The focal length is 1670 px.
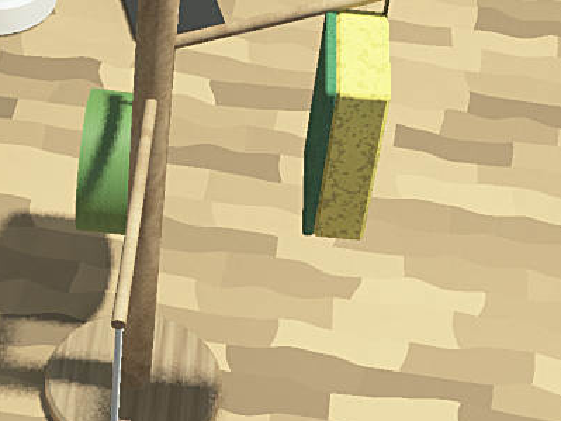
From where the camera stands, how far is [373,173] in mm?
900

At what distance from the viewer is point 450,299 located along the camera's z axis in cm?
124.0

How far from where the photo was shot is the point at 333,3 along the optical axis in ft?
2.953

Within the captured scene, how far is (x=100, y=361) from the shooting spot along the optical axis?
3.760 feet

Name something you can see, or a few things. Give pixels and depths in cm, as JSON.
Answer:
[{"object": "sponge", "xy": [346, 123], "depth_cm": 87.3}]

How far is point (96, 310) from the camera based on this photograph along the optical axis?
1196 millimetres

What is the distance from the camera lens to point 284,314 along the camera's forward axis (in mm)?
1212

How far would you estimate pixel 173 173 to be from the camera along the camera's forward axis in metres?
1.302

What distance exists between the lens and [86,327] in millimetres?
1166
